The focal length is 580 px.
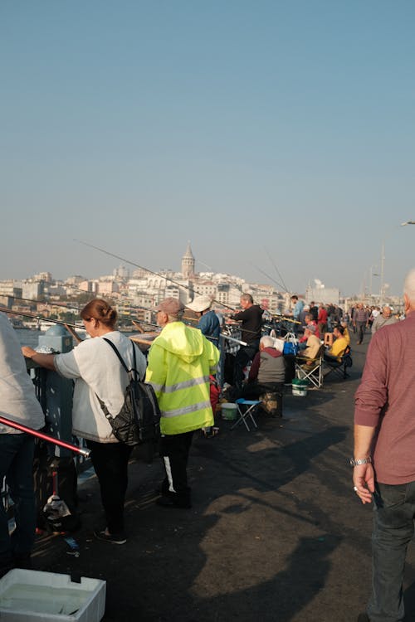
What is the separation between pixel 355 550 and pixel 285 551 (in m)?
0.54

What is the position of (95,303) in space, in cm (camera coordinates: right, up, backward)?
(-83, 5, -432)

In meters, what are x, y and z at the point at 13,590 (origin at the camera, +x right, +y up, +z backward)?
(-1.06, -1.54, -3.20)

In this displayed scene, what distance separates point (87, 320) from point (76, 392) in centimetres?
53

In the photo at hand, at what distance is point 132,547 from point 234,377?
255 inches

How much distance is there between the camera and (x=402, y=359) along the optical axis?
2.89 m

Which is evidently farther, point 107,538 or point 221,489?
point 221,489

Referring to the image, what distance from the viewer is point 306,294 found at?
6397 centimetres

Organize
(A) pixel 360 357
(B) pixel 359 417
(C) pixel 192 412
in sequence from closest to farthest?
(B) pixel 359 417 < (C) pixel 192 412 < (A) pixel 360 357

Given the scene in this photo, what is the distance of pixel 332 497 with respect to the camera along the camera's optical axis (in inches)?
217

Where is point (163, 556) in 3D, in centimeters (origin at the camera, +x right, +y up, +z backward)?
(-30, -170, -403)

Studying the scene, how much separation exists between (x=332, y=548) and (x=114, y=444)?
1.78 m

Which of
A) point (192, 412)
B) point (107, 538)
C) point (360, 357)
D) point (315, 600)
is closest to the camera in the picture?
point (315, 600)

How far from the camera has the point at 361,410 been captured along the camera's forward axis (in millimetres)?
2922

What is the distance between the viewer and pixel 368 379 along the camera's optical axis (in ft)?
9.69

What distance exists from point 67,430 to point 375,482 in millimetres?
2898

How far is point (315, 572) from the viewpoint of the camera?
3875mm

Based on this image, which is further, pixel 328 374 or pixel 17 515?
pixel 328 374

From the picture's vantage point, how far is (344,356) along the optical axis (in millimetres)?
14055

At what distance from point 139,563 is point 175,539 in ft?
1.58

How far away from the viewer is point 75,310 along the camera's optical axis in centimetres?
844

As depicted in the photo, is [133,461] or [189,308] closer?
[133,461]

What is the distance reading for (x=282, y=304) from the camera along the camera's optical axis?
233 feet
